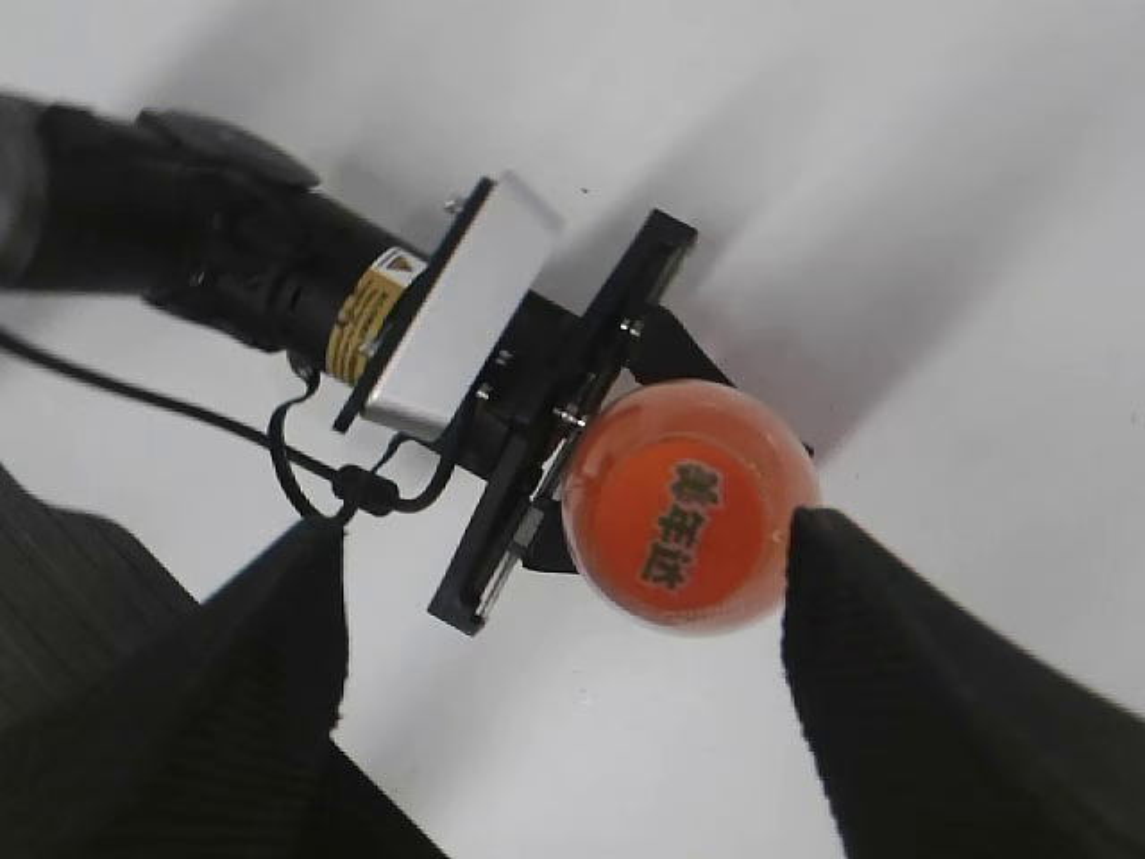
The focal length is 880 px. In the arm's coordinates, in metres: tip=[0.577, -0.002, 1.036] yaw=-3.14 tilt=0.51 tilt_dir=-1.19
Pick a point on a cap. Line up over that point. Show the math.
Cap: pixel (689, 505)
Going straight down, the gripper lands at: (599, 552)
Offset right in the picture ≈ 0.015 m
Offset up in the picture ≈ 0.009 m
Picture right, in the arm's axes = (cos(yaw), sin(yaw)) = (cos(-3.14), sin(-3.14)) = (-1.000, -0.002)
Picture up, in the arm's axes = (-sin(yaw), cos(yaw)) = (0.002, -1.000)
Move = offset right × picture right + offset up × picture up = 0.015 × (-1.000, -0.002) + 0.009 × (0.002, -1.000) = (-0.015, -0.009) m
Target = tip + move = (0.577, -0.002) + (-0.015, -0.009) = (0.562, -0.011) m
Length of the move = √((-0.015)² + (-0.009)²) = 0.017 m
Lined up before moving (within 0.02 m)? 0.017 < 0.02, so yes
